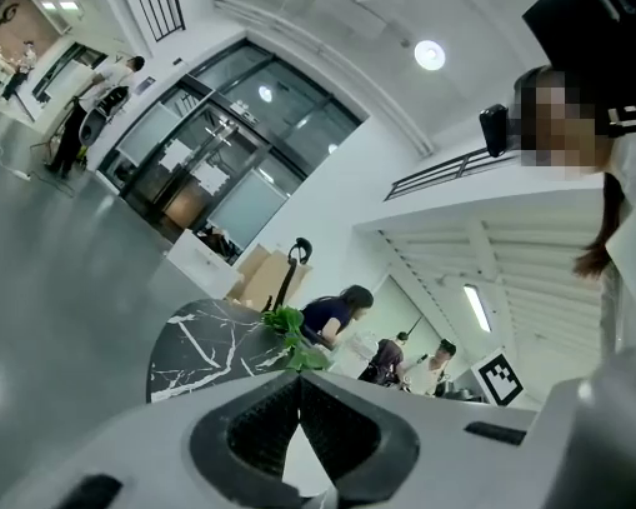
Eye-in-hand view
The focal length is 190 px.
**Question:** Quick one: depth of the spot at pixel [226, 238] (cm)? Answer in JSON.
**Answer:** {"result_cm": 285}

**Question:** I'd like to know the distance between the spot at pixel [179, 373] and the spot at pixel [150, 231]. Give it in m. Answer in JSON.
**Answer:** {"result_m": 3.54}

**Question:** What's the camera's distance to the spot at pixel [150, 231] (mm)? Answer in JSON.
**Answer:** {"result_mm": 2474}

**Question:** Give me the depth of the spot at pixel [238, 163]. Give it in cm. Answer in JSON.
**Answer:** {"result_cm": 317}

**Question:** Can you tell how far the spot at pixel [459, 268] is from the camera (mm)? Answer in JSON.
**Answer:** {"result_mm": 2677}

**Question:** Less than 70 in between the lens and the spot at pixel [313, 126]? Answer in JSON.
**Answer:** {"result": false}

